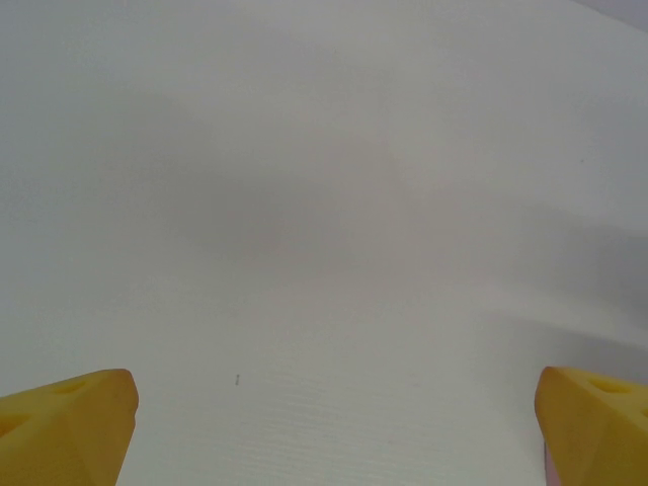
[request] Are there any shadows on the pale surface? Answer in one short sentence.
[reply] Yes, there are soft grey shadows on it.
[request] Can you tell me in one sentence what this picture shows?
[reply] A mostly bare, pale surface with soft shadows across it, seen between two gripper fingers at the bottom corners, with a bit of something pinkish at the lower right edge.
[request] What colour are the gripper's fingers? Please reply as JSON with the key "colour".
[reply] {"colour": "yellow"}
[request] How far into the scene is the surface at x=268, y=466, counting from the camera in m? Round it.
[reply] 0.22
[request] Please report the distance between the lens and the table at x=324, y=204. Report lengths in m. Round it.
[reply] 0.28
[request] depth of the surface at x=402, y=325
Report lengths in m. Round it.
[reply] 0.27
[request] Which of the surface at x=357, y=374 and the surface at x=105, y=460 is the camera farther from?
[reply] surface at x=357, y=374
